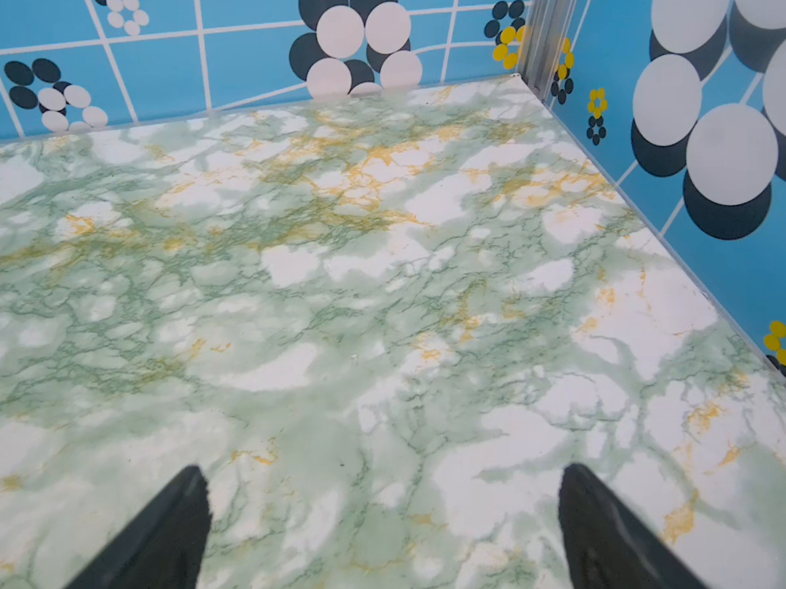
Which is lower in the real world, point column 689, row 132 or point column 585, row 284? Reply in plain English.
The one that's lower is point column 585, row 284.
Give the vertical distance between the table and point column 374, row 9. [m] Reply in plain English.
Point column 374, row 9 is 0.079 m above the table.
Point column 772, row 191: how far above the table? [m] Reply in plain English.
Measured up from the table, point column 772, row 191 is at 0.059 m.
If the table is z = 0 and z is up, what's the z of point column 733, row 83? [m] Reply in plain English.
Point column 733, row 83 is 0.102 m above the table.
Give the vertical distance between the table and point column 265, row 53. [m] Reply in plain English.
Measured up from the table, point column 265, row 53 is at 0.045 m.
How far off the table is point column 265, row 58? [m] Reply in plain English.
Measured up from the table, point column 265, row 58 is at 0.040 m.
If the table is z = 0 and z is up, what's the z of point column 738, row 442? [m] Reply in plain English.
Measured up from the table, point column 738, row 442 is at 0.000 m.
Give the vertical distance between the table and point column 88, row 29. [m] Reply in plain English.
Measured up from the table, point column 88, row 29 is at 0.084 m.
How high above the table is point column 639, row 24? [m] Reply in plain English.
Relative to the table, the height of point column 639, row 24 is 0.098 m.
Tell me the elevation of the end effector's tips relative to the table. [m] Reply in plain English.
The tool tip's height over the table is 0.171 m.
